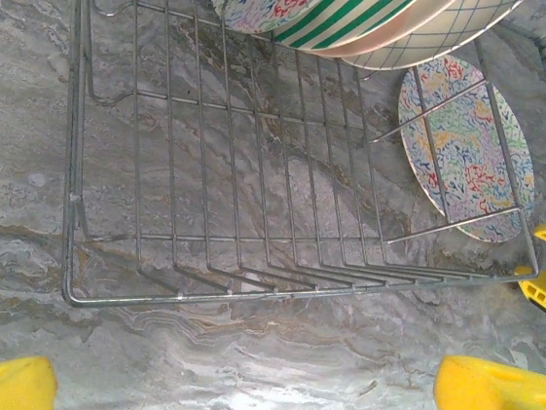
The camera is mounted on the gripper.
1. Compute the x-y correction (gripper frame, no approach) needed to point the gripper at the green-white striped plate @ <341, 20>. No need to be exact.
0.08 m right, 0.10 m up
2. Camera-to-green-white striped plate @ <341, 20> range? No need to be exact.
around 0.30 m
